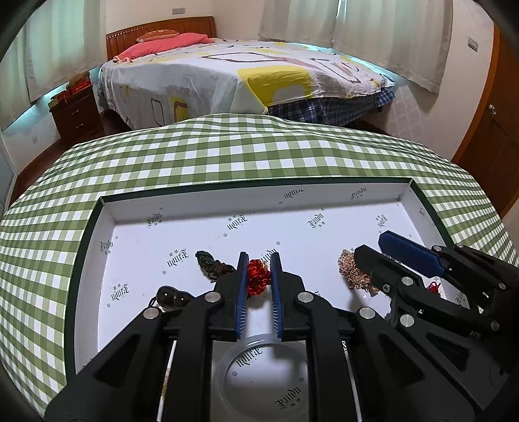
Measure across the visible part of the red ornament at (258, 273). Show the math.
Actual size ≈ 2.2 cm
Edges: (258, 259), (258, 294)
Apparent size = 294 - 259 = 35 px
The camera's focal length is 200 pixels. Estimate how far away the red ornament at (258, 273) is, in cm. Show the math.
Depth = focal length × actual size / apparent size = 200 × 2.2 / 35 = 12.6 cm
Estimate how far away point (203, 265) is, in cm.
13.7
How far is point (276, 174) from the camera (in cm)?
22.0
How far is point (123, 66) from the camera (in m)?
0.733
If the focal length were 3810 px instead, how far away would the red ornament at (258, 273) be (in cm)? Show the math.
Depth = focal length × actual size / apparent size = 3810 × 2.2 / 35 = 239.5 cm
